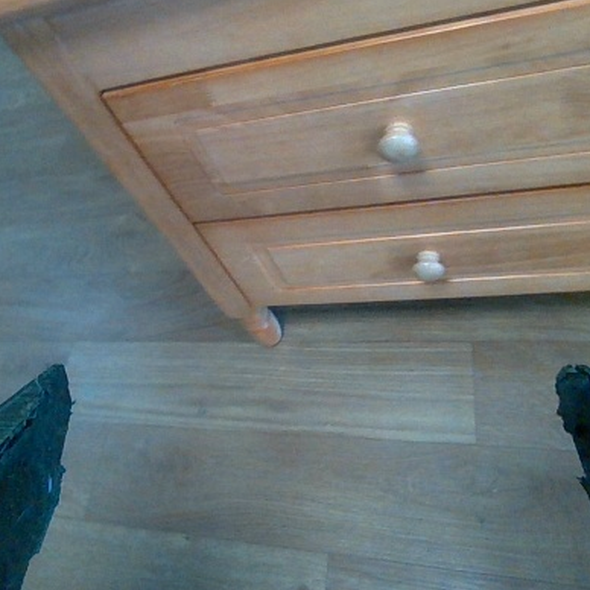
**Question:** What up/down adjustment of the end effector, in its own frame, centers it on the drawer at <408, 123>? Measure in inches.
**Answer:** down 2.3 inches

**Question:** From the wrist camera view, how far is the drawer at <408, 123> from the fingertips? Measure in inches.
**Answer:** ~12.6 inches

